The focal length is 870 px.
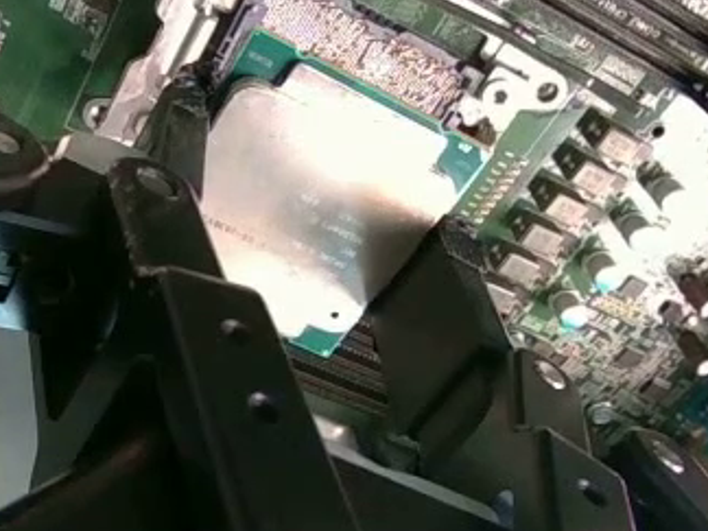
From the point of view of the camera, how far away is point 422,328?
0.485 feet

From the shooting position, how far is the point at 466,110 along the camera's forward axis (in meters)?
0.215

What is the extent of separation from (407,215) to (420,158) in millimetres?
10

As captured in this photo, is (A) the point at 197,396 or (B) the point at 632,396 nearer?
(A) the point at 197,396

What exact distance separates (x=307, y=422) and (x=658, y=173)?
0.585ft

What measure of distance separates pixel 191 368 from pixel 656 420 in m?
0.236

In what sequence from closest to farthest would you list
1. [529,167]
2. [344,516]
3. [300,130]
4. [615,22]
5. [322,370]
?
[344,516] → [300,130] → [615,22] → [529,167] → [322,370]

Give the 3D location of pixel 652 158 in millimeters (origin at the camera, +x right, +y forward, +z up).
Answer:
(76, 232, 28)

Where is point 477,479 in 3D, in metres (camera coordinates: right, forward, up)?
(0.015, 0.113, -0.027)

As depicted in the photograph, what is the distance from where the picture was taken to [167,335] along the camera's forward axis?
8.5 centimetres

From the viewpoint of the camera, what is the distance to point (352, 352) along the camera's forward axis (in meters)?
0.258

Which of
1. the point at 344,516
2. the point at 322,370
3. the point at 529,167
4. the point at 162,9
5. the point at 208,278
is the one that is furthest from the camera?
the point at 322,370

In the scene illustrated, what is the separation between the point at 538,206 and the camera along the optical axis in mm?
234

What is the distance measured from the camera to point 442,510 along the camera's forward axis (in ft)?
0.311

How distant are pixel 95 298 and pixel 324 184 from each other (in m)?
0.056

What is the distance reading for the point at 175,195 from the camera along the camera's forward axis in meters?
0.113

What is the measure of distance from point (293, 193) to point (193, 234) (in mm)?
46

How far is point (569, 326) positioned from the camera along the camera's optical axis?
0.821 feet

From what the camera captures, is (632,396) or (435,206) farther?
(632,396)

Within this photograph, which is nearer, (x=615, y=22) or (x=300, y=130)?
(x=300, y=130)

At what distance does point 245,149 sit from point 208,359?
2.82 inches

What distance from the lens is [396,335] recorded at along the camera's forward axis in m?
0.154

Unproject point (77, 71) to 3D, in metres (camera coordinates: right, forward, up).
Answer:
(-0.067, 0.201, 0.047)
